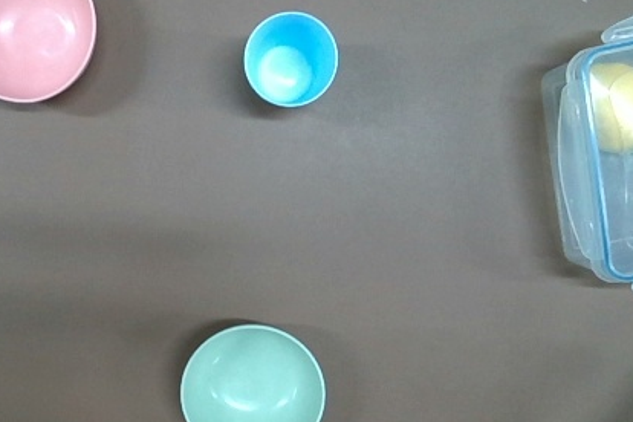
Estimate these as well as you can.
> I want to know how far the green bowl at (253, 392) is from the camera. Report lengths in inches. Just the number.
23.6
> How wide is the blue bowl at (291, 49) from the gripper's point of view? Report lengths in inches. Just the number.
3.2
